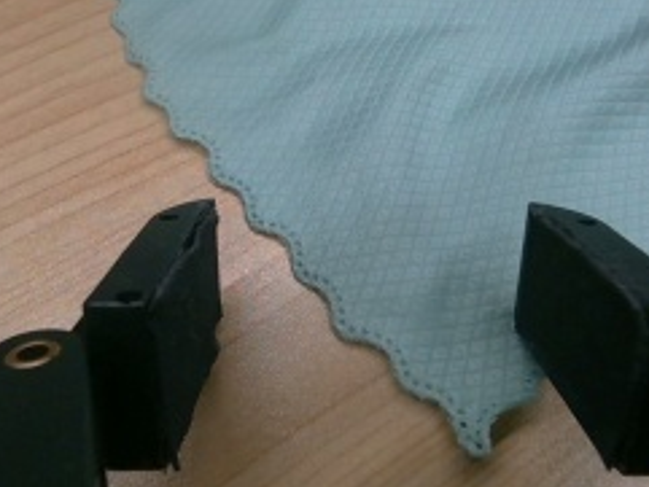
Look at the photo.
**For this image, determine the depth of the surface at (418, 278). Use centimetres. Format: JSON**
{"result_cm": 11.1}

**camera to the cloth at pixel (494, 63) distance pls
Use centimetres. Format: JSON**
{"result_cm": 13.7}

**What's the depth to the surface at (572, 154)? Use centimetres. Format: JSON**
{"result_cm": 12.5}

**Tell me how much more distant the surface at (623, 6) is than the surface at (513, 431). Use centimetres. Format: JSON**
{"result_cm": 4.8}

